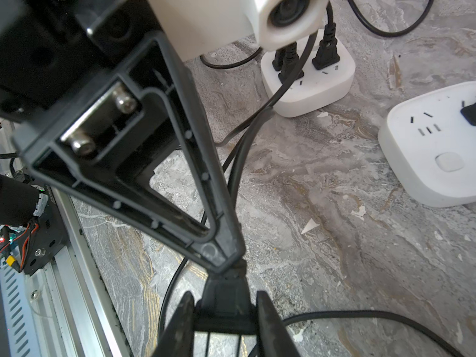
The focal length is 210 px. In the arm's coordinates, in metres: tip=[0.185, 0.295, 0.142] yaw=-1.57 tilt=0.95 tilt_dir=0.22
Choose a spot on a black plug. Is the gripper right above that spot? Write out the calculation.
Black plug: pixel (224, 300)
Where the gripper would land: (228, 303)
Error right in the picture ≈ 0.001 m
Error up in the picture ≈ 0.001 m
Picture right, in the arm's axes = (cos(yaw), sin(yaw)) = (cos(-1.57), sin(-1.57)) = (0.001, -1.000)
Picture up, in the arm's axes = (-sin(yaw), cos(yaw)) = (1.000, 0.001)
Move = error right · picture right + error up · picture up = 0.001 · (0.001, -1.000) + 0.001 · (1.000, 0.001) = (0.001, -0.001) m
Target = tip + move = (0.185, 0.295) + (0.001, -0.001) = (0.186, 0.294) m
Length of the move = √(0.001² + (-0.001)²) = 0.001 m
Lined up (within 0.02 m)? 0.001 < 0.02, so yes
